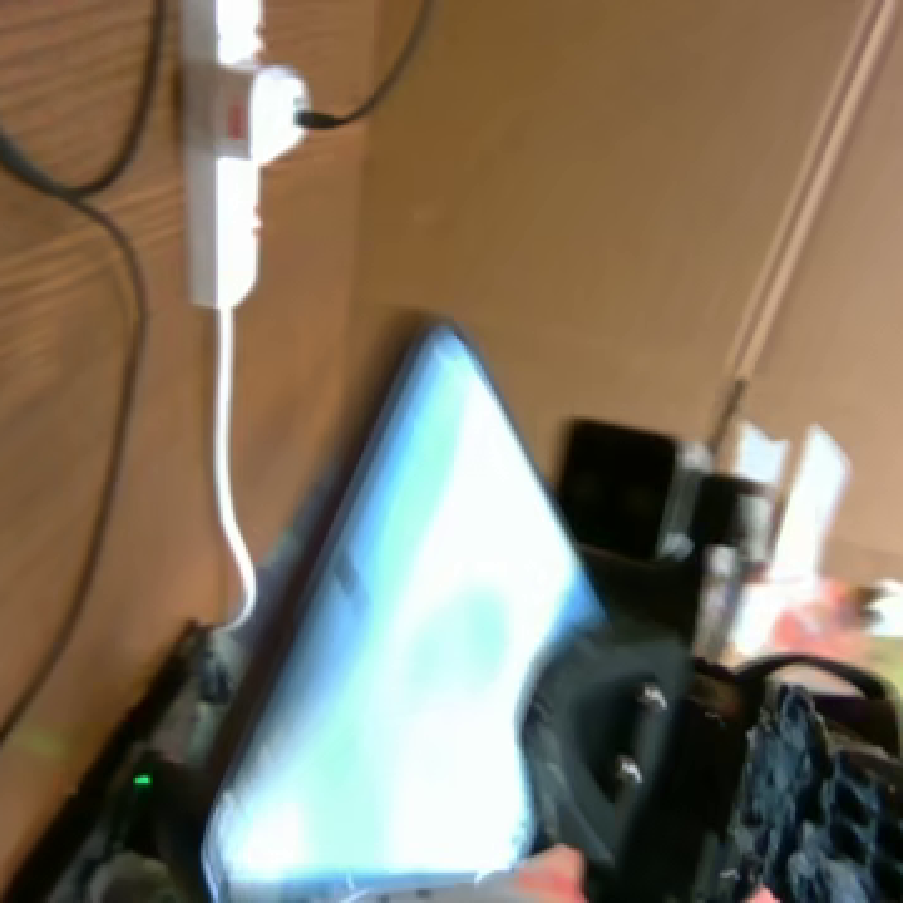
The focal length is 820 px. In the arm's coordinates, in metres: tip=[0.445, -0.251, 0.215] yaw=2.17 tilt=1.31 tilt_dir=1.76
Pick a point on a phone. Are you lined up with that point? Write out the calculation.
Phone: at (450, 480)
Going straight down, the gripper lands at: (297, 720)
Offset right in the image ≈ 0.039 m
Offset up in the image ≈ 0.002 m
Image right, in the arm's axes = (cos(yaw), sin(yaw)) = (cos(2.17), sin(2.17)) = (-0.564, 0.826)
Image up, in the arm's axes = (-sin(yaw), cos(yaw)) = (-0.826, -0.564)
Move = offset right × image right + offset up × image up = 0.039 × (-0.564, 0.826) + 0.002 × (-0.826, -0.564) = (-0.024, 0.031) m
Goal = tip + move = (0.445, -0.251) + (-0.024, 0.031) = (0.421, -0.220) m
Length of the move = √((-0.024)² + 0.031²) = 0.039 m
Lined up (within 0.02 m)? 0.039 ≥ 0.02, so no
